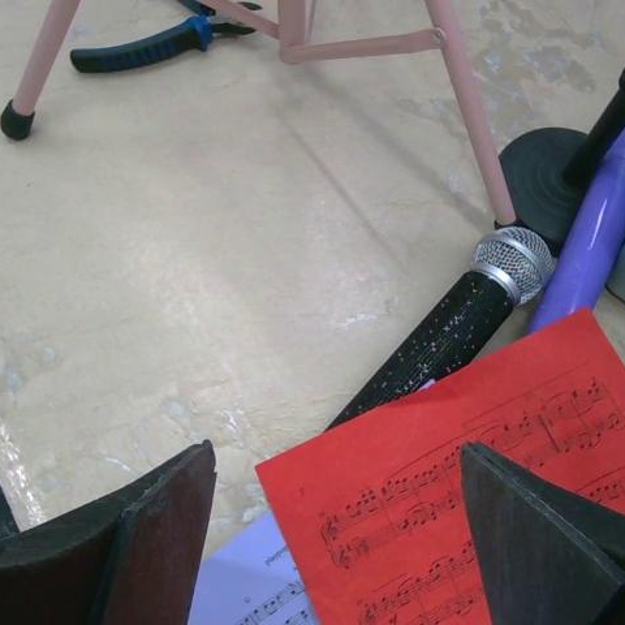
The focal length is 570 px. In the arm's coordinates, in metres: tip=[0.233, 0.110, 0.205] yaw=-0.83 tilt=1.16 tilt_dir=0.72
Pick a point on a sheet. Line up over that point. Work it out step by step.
Sheet: at (365, 494)
Going straight down, the gripper lands at: (319, 516)
Offset right in the picture ~ 0.024 m
Offset up in the picture ~ 0.012 m
Picture right, in the arm's axes = (cos(yaw), sin(yaw)) = (cos(-0.83), sin(-0.83)) = (0.675, -0.738)
Picture up, in the arm's axes = (-sin(yaw), cos(yaw)) = (0.738, 0.675)
Move = offset right * picture right + offset up * picture up = 0.024 * (0.675, -0.738) + 0.012 * (0.738, 0.675) = (0.025, -0.010) m
Target = tip + move = (0.233, 0.110) + (0.025, -0.010) = (0.258, 0.100) m
Distance to move = sqrt(0.025**2 + (-0.010)**2) = 0.027 m
Lined up already (within 0.02 m)? 0.027 >= 0.02, so no
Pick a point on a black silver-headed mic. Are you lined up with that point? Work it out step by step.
Black silver-headed mic: at (507, 276)
Going straight down, the gripper lands at: (319, 516)
Offset right in the picture ~ 0.114 m
Offset up in the picture ~ 0.140 m
Picture right, in the arm's axes = (cos(yaw), sin(yaw)) = (cos(-0.83), sin(-0.83)) = (0.675, -0.738)
Picture up, in the arm's axes = (-sin(yaw), cos(yaw)) = (0.738, 0.675)
Move = offset right * picture right + offset up * picture up = 0.114 * (0.675, -0.738) + 0.140 * (0.738, 0.675) = (0.180, 0.010) m
Target = tip + move = (0.233, 0.110) + (0.180, 0.010) = (0.413, 0.120) m
Distance to move = sqrt(0.180**2 + 0.010**2) = 0.180 m
Lined up (within 0.02 m)? 0.180 >= 0.02, so no
